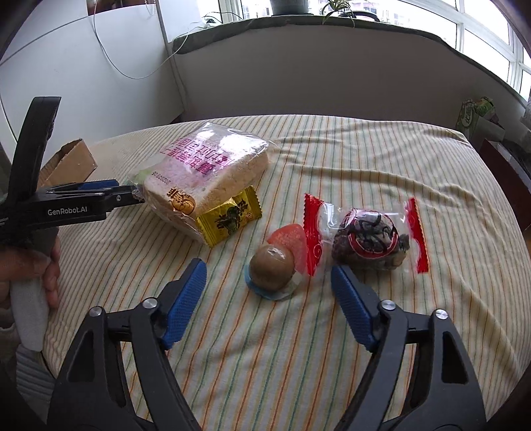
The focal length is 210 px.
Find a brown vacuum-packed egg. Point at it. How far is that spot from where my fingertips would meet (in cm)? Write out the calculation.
Where the fingertips would meet: pixel (267, 265), depth: about 12.9 cm
Brown vacuum-packed egg: pixel (271, 267), depth: about 11.2 cm
Ahead = object depth - fingertip depth = 11.2 - 12.9 = -1.7 cm
Right of the fingertips: about 0.2 cm
Down from the fingertips: about -0.4 cm
Distance = sqrt(ahead^2 + right^2 + down^2) = sqrt((-1.7)^2 + 0.2^2 + (-0.4)^2) = 1.8 cm
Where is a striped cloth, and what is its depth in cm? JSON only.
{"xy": [253, 362], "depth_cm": 8.9}
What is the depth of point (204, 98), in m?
0.678
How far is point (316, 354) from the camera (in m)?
0.089
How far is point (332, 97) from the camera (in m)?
0.572
